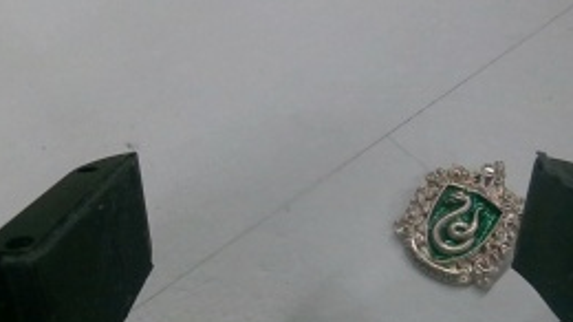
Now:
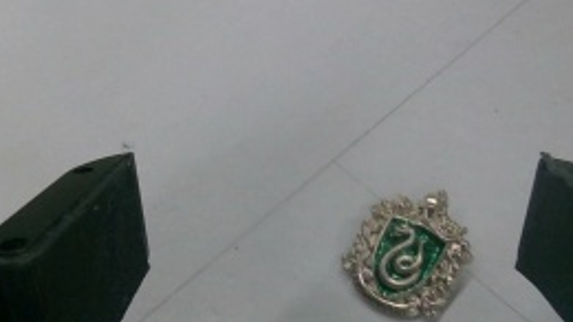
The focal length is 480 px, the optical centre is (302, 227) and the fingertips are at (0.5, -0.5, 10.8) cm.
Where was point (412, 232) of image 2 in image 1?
[467, 199]
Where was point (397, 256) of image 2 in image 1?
[452, 223]
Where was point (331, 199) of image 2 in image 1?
[384, 169]
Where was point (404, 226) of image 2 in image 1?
[460, 192]
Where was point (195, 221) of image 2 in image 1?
[246, 182]
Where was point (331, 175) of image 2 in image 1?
[384, 147]
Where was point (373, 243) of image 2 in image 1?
[427, 209]
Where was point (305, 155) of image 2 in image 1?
[359, 127]
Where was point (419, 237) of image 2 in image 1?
[475, 204]
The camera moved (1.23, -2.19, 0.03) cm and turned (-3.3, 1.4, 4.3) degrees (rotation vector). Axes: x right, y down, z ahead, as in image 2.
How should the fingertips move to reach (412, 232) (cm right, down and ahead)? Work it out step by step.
Same point in image 1: (467, 199)
Lens distortion: small
With the camera's turn undone = (467, 199) rotated by (3.3, -1.4, -4.3) degrees = (451, 160)
Parallax in y = 160 - 232 = -72 px
Pixels from centre = 160 - 227 = -67 px
Depth = (focal length * move down - pixels from centre * move ahead) / parallax = (480 * (-2.19) - (-67) * 0.03) / (-72) = (-1051.2 - (-2.01)) / (-72) = -1049.19 / (-72) = 14.6 cm
Right of the camera = (x - centre x) * depth / focal length = (412 - 302) * 14.6 / 480 = 3.3 cm
Down from the camera = (y - centre y) * depth / focal length = (232 - 227) * 14.6 / 480 = 0.2 cm
From the fingertips = (right, down, depth) - fingertips = (3.3, 0.2, 14.6) - (0.5, -0.5, 10.8) = (2.8, 0.7, 3.8) cm
Between the fingers? no
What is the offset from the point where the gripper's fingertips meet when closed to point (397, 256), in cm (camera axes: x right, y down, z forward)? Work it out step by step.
Same point in image 1: (452, 223)
Lens distortion: small
With the camera's turn undone = (452, 223) rotated by (3.3, -1.4, -4.3) degrees = (438, 185)
Parallax in y = 185 - 256 = -71 px
Pixels from centre = 185 - 227 = -42 px
Depth = (focal length * move down - pixels from centre * move ahead) / parallax = (480 * (-2.19) - (-42) * 0.03) / (-71) = (-1051.2 - (-1.26)) / (-71) = -1049.94 / (-71) = 14.8 cm
Right of the camera = (x - centre x) * depth / focal length = (397 - 302) * 14.8 / 480 = 2.9 cm
Down from the camera = (y - centre y) * depth / focal length = (256 - 227) * 14.8 / 480 = 0.9 cm
From the fingertips = (right, down, depth) - fingertips = (2.9, 0.9, 14.8) - (0.5, -0.5, 10.8) = (2.4, 1.4, 4.0) cm
Between the fingers? no
